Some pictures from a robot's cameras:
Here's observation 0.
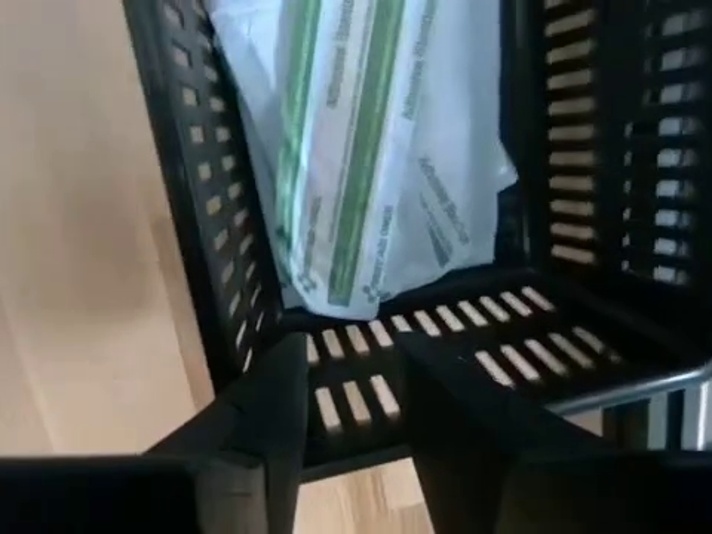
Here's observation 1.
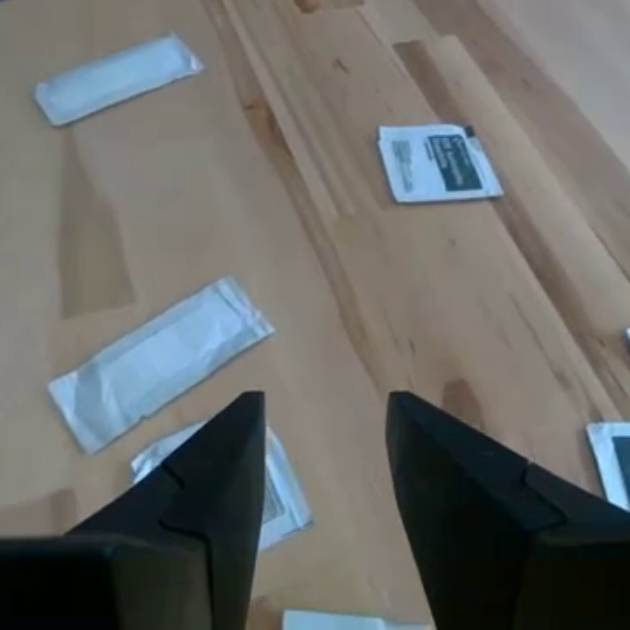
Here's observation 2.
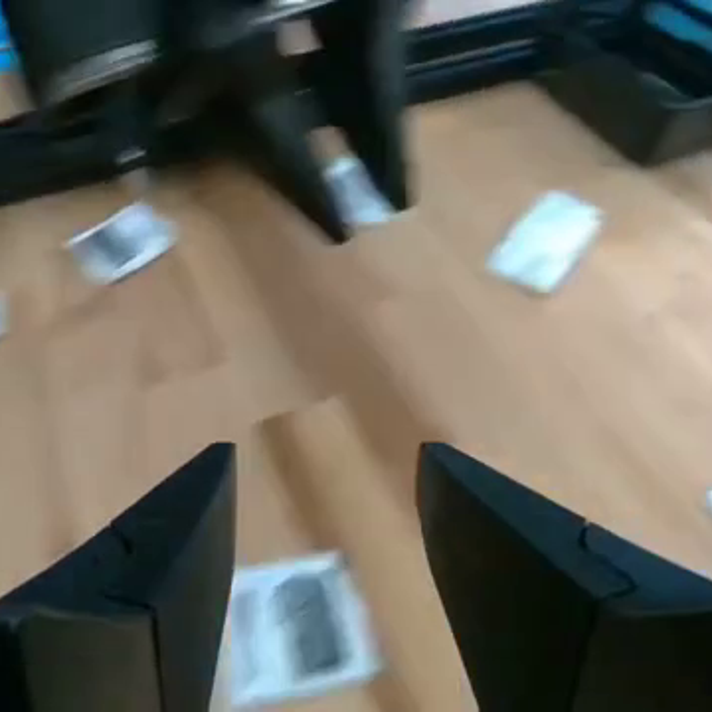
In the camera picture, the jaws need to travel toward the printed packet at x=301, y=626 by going down.
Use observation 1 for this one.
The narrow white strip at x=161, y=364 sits 13.4 cm from the gripper's fingertips.
